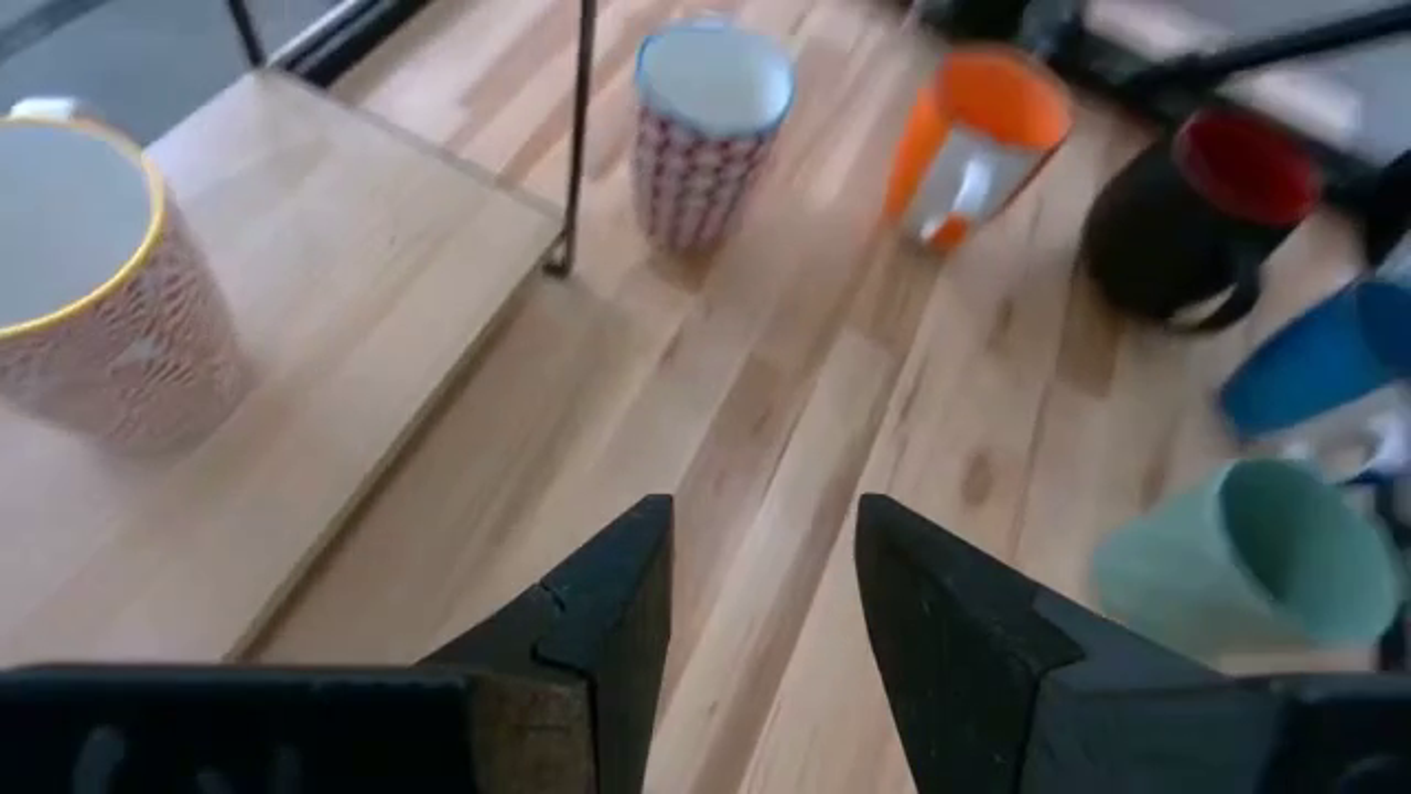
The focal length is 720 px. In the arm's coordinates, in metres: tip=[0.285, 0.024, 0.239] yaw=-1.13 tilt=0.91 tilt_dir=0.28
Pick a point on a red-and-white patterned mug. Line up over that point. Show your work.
Red-and-white patterned mug: at (124, 367)
Going straight down, the gripper lands at: (628, 725)
Error right in the picture ~ -0.183 m
Error up in the picture ~ 0.091 m
Picture right, in the arm's axes = (cos(yaw), sin(yaw)) = (cos(-1.13), sin(-1.13)) = (0.427, -0.904)
Picture up, in the arm's axes = (-sin(yaw), cos(yaw)) = (0.904, 0.427)
Move = error right * picture right + error up * picture up = -0.183 * (0.427, -0.904) + 0.091 * (0.904, 0.427) = (0.004, 0.204) m
Goal = tip + move = (0.285, 0.024) + (0.004, 0.204) = (0.289, 0.228) m
Length of the move = sqrt(0.004**2 + 0.204**2) = 0.204 m
Lined up before moving (within 0.02 m)? 0.204 >= 0.02, so no
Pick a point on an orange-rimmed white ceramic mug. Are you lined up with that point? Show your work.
Orange-rimmed white ceramic mug: at (993, 113)
Going straight down, the gripper lands at: (628, 725)
Error right in the picture ~ 0.198 m
Error up in the picture ~ 0.340 m
Picture right, in the arm's axes = (cos(yaw), sin(yaw)) = (cos(-1.13), sin(-1.13)) = (0.427, -0.904)
Picture up, in the arm's axes = (-sin(yaw), cos(yaw)) = (0.904, 0.427)
Move = error right * picture right + error up * picture up = 0.198 * (0.427, -0.904) + 0.340 * (0.904, 0.427) = (0.392, -0.034) m
Goal = tip + move = (0.285, 0.024) + (0.392, -0.034) = (0.677, -0.010) m
Length of the move = sqrt(0.392**2 + (-0.034)**2) = 0.393 m
Lined up (within 0.02 m)? 0.393 >= 0.02, so no
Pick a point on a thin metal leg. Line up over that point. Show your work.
Thin metal leg: at (565, 250)
Going straight down, the gripper lands at: (628, 725)
Error right in the picture ~ -0.052 m
Error up in the picture ~ 0.243 m
Picture right, in the arm's axes = (cos(yaw), sin(yaw)) = (cos(-1.13), sin(-1.13)) = (0.427, -0.904)
Picture up, in the arm's axes = (-sin(yaw), cos(yaw)) = (0.904, 0.427)
Move = error right * picture right + error up * picture up = -0.052 * (0.427, -0.904) + 0.243 * (0.904, 0.427) = (0.197, 0.151) m
Goal = tip + move = (0.285, 0.024) + (0.197, 0.151) = (0.482, 0.175) m
Length of the move = sqrt(0.197**2 + 0.151**2) = 0.248 m
Lined up before moving (within 0.02 m)? 0.248 >= 0.02, so no
